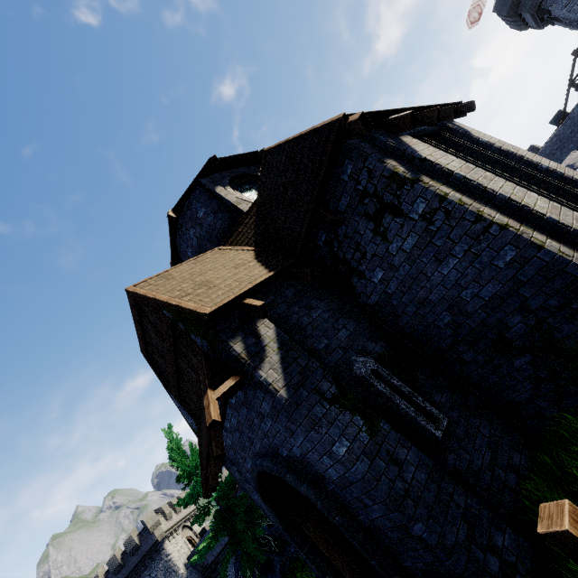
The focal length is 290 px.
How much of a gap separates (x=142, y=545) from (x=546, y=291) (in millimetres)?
47899

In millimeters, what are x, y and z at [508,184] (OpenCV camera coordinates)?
(3825, -1822, 5047)

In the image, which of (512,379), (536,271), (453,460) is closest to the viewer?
(536,271)

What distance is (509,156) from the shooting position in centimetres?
723

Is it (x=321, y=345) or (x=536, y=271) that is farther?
(x=321, y=345)

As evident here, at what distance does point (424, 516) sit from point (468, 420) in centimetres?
215

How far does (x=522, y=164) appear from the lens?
281 inches

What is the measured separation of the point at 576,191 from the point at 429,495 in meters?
6.98

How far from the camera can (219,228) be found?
10156 millimetres

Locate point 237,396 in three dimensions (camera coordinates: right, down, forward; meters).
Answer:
(-1.06, 2.19, 5.91)

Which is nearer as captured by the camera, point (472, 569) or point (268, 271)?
point (472, 569)

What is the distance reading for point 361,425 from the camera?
15.0 ft

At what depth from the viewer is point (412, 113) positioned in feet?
17.1

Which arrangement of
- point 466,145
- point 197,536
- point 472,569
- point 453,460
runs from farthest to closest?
point 197,536 → point 466,145 → point 453,460 → point 472,569

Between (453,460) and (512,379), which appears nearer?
(453,460)

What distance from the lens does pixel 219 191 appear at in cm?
1027

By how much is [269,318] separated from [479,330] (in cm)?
389

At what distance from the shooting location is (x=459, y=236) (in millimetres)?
4711

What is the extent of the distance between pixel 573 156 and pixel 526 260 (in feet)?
33.2

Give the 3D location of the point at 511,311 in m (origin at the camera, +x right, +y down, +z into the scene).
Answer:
(3.63, 0.36, 4.71)

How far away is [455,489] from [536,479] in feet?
4.72

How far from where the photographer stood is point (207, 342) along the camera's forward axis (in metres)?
5.53

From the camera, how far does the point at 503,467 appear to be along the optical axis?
15.9 feet
